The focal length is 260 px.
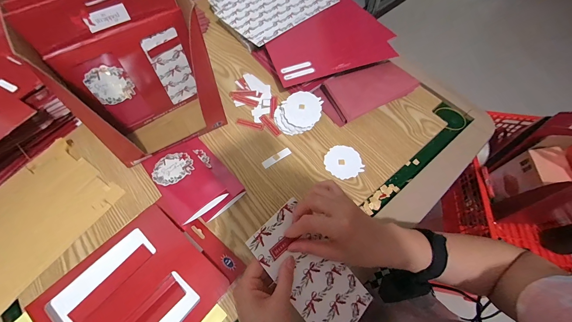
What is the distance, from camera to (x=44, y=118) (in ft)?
1.447

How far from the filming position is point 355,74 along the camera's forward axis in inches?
20.28

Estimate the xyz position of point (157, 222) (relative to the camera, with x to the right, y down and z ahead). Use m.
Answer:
(-0.201, 0.097, 0.402)

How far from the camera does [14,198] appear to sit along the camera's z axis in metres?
0.429

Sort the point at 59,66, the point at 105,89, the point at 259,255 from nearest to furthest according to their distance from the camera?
the point at 259,255, the point at 59,66, the point at 105,89

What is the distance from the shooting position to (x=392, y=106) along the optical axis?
0.532m

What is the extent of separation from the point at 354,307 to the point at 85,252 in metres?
0.402

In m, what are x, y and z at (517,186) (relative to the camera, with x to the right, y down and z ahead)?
(0.564, 0.062, 0.627)

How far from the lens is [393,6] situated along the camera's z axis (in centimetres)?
192.3

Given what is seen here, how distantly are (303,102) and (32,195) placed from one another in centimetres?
49.6

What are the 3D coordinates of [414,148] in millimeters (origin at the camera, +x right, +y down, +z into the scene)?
(243, -23, 486)

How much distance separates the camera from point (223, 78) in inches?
22.45

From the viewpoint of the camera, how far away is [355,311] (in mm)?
319

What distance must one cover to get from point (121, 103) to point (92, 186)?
0.151m

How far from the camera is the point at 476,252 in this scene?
0.332 metres

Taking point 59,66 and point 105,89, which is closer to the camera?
point 59,66

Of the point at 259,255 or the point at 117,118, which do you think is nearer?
the point at 259,255

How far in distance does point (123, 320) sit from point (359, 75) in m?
0.558

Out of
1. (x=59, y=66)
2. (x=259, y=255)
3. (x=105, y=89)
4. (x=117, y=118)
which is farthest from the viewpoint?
(x=117, y=118)

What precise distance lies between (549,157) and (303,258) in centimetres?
64.1

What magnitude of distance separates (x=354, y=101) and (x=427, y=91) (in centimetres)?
17.6

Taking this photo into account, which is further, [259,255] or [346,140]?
[346,140]

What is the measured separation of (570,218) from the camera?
650 mm
